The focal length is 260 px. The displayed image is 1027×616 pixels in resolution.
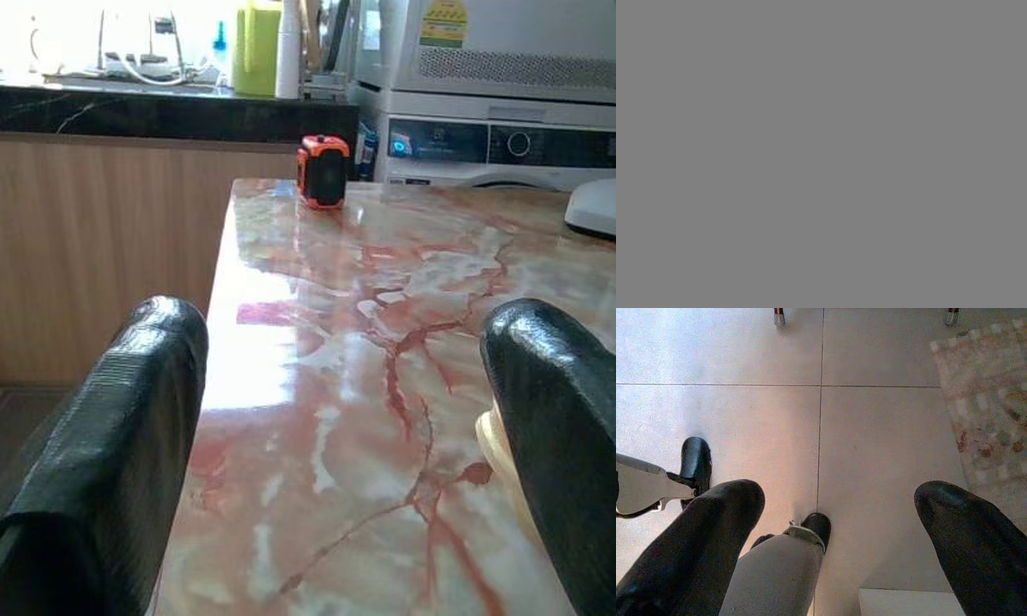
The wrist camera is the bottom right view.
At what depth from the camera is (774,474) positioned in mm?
618

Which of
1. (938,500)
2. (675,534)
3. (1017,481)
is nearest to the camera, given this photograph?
(675,534)

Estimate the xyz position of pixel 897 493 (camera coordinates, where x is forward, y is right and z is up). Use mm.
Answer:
(604, 176, -81)

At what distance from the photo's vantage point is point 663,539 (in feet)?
0.202

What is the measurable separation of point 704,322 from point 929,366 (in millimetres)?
557

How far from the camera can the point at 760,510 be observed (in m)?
0.107

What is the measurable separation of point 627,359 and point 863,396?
0.594 metres

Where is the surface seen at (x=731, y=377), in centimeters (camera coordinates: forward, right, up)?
(62.5, -22.1, 19.8)

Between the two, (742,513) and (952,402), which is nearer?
(742,513)

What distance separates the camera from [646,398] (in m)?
0.638

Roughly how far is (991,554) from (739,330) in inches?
27.51

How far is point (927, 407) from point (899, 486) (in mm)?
200

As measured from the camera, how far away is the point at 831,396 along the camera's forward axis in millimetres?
612

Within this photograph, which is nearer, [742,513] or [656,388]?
[742,513]

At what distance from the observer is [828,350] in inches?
24.12

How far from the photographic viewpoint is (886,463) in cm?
60.6

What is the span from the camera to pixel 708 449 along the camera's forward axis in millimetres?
626

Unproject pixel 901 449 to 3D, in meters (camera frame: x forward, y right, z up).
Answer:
(0.607, 0.186, 0.023)

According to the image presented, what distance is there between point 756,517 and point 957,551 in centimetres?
7.2

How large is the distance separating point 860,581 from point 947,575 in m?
0.583

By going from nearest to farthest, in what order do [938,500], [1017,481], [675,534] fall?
1. [675,534]
2. [938,500]
3. [1017,481]

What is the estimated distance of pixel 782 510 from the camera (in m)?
0.617

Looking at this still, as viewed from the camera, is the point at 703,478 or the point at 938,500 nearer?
the point at 938,500
